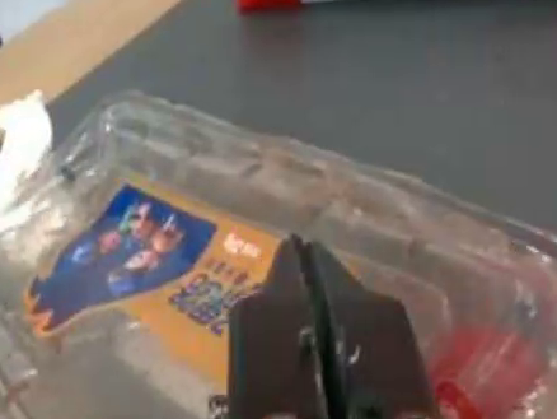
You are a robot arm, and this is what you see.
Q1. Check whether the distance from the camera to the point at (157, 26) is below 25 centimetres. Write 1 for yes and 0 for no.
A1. 0

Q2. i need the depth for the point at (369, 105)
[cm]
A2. 27.5 centimetres from the camera.

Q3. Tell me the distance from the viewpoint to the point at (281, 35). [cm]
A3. Estimated at 36.9 centimetres.

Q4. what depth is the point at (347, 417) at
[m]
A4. The point at (347, 417) sits about 0.101 metres away.

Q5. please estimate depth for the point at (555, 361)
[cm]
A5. Its depth is about 16.2 centimetres.

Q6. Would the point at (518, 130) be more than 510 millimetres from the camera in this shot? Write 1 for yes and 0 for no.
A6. 0

